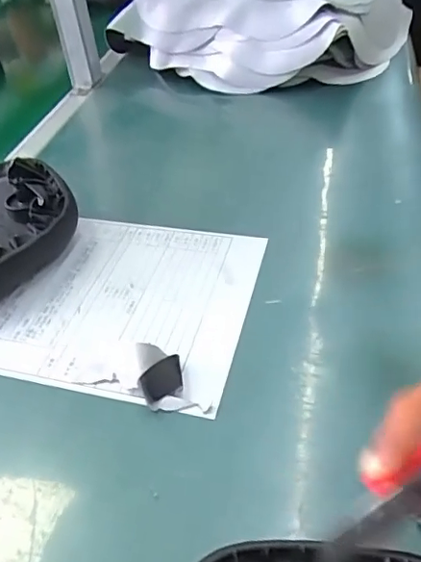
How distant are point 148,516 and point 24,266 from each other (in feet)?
0.91

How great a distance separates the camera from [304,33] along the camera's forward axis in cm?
73.5

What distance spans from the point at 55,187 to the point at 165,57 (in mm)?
422

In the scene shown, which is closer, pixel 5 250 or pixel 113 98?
pixel 5 250

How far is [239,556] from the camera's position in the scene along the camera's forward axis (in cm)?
27.7

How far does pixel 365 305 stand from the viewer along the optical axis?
459 mm

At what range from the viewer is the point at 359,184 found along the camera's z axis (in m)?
0.61

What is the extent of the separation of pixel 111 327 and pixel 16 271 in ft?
0.41

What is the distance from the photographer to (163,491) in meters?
0.35

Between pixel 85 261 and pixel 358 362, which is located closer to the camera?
pixel 358 362

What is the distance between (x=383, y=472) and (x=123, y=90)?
758mm

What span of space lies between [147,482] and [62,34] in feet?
2.32

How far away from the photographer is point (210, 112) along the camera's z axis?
0.82 m

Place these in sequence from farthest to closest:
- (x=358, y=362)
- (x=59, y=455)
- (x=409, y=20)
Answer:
(x=409, y=20) → (x=358, y=362) → (x=59, y=455)

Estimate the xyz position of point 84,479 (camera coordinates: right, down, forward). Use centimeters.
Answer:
(-8.4, 13.0, 36.0)

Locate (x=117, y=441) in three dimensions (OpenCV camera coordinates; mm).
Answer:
(-65, 111, 379)

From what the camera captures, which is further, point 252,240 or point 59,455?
point 252,240

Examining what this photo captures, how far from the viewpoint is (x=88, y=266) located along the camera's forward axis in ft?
1.71

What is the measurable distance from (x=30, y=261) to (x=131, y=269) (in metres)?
0.10

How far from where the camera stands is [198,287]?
0.49 metres

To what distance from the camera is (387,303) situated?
1.507ft

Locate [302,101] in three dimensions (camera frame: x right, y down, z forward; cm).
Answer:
(13.7, -26.7, 78.6)

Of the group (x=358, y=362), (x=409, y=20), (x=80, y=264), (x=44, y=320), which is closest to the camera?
(x=358, y=362)
